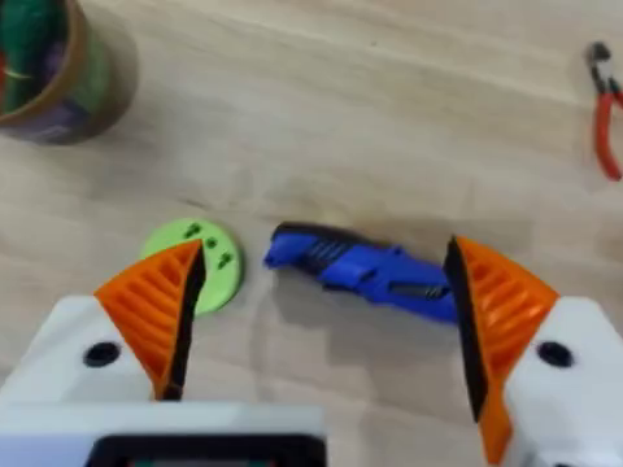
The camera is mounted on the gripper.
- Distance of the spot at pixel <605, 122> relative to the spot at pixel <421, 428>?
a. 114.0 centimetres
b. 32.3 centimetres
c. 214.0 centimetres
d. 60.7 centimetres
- b
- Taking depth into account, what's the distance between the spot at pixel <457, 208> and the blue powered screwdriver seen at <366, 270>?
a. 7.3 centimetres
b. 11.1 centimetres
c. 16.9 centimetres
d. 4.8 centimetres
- b
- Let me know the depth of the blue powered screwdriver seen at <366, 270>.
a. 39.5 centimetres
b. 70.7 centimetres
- a
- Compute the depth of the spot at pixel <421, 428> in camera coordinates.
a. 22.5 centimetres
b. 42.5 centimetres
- b
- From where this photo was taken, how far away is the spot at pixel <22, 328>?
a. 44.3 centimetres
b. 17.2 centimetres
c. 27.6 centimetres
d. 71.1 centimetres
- a
